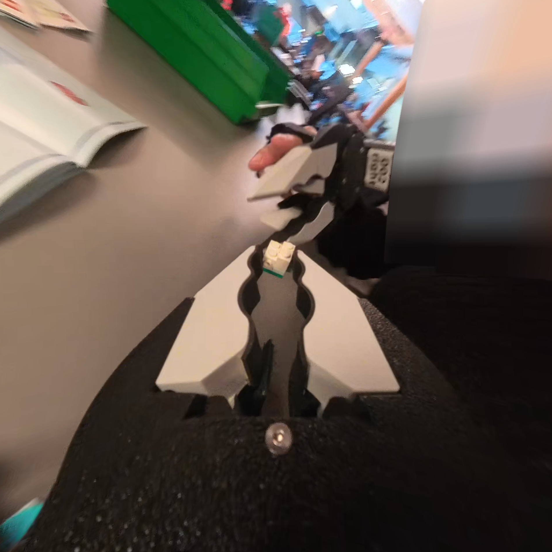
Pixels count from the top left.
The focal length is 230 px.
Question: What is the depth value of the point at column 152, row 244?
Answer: 18.4cm

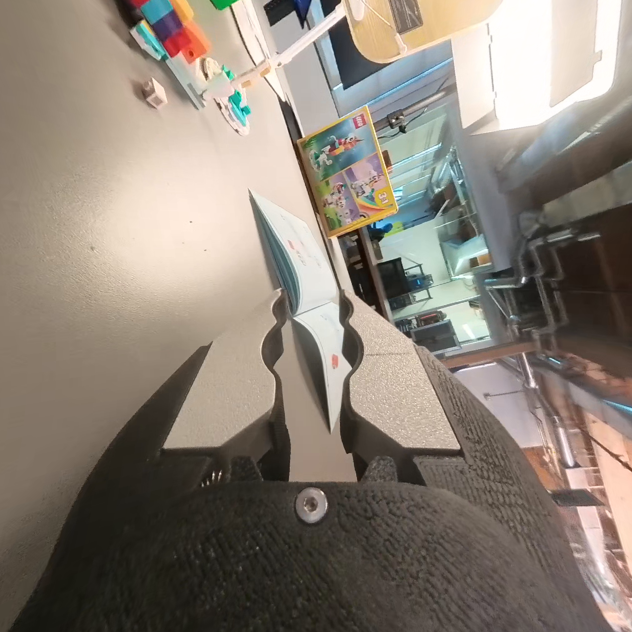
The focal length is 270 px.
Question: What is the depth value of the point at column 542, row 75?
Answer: 42.3cm

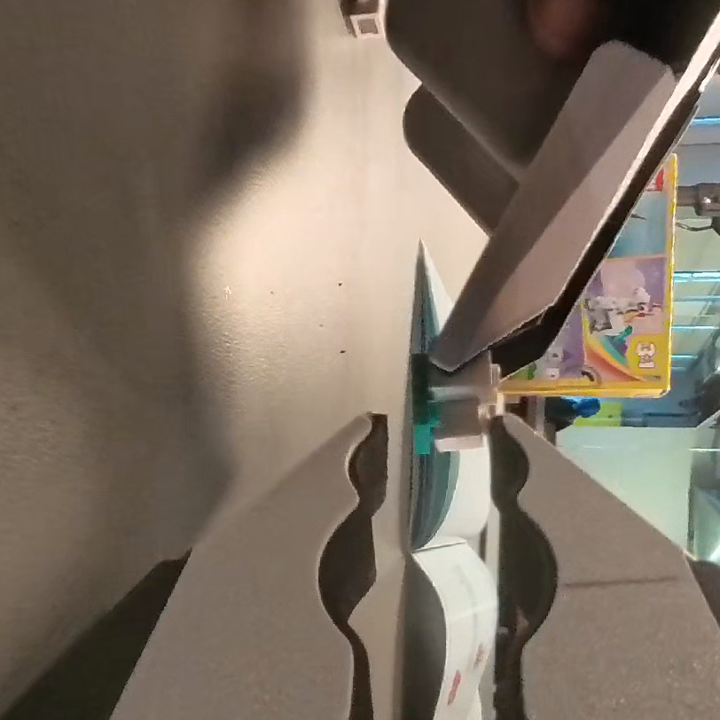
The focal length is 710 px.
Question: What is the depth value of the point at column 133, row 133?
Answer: 11.2cm

